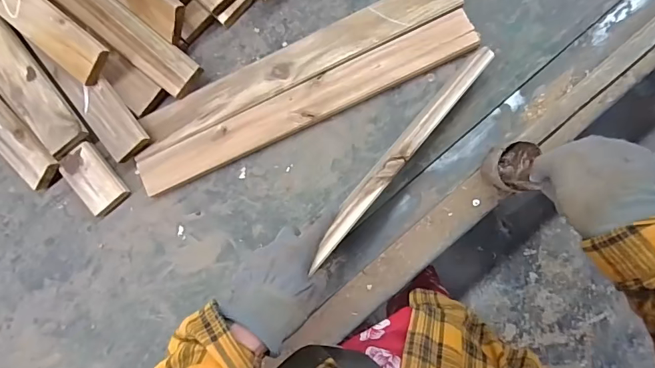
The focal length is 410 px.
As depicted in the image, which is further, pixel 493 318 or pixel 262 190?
pixel 493 318

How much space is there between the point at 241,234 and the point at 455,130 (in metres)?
0.296

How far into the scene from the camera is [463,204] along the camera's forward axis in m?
0.497

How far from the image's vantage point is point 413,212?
50.3cm

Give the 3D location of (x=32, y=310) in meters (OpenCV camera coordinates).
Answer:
(-0.375, 0.161, 0.544)

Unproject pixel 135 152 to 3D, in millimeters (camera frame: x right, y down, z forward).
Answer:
(-241, -40, 529)

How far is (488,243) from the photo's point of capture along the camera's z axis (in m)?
1.213

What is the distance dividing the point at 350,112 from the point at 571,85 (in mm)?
269

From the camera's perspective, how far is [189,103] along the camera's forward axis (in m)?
0.533

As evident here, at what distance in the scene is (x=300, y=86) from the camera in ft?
1.700

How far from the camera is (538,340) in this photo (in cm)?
119.4

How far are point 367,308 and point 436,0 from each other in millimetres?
389

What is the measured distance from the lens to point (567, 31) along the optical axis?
499mm

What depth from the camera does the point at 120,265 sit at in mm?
538

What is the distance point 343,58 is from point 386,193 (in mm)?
176

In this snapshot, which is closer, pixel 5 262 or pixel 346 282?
pixel 346 282

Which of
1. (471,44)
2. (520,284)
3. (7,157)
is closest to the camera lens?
(471,44)

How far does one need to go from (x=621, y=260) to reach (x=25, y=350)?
0.656 metres

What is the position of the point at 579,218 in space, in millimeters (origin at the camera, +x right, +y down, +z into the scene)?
(200, 28, 322)

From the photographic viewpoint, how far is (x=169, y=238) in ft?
1.758

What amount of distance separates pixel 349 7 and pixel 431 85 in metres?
0.149

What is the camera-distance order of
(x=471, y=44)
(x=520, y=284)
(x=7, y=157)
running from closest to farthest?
(x=471, y=44) < (x=7, y=157) < (x=520, y=284)
